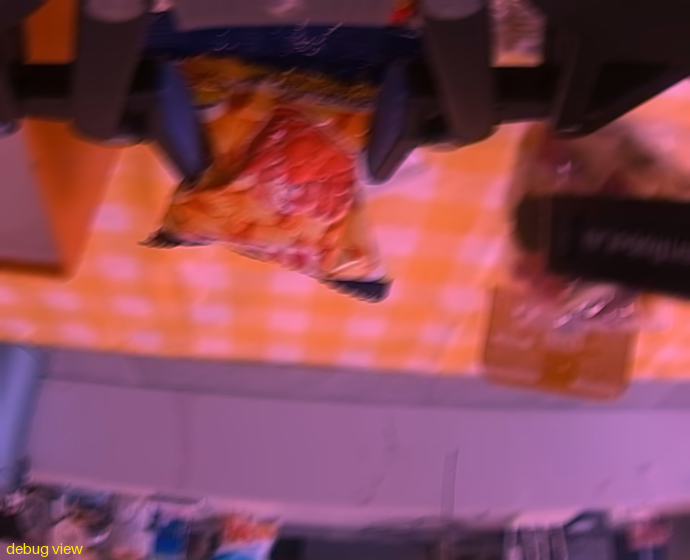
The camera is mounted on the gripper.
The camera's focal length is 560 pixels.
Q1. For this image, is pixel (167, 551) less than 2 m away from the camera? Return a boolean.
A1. true

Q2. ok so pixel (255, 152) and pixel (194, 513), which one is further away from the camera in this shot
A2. pixel (194, 513)

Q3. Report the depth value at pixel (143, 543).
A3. around 1.42 m

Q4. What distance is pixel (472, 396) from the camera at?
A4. around 1.57 m

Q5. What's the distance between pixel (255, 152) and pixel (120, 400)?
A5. around 1.55 m

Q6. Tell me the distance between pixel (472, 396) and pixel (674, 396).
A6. around 0.71 m

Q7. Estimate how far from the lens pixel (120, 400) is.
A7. around 1.50 m

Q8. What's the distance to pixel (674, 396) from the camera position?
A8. around 1.60 m

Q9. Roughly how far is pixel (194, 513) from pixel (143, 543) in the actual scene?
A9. around 0.17 m

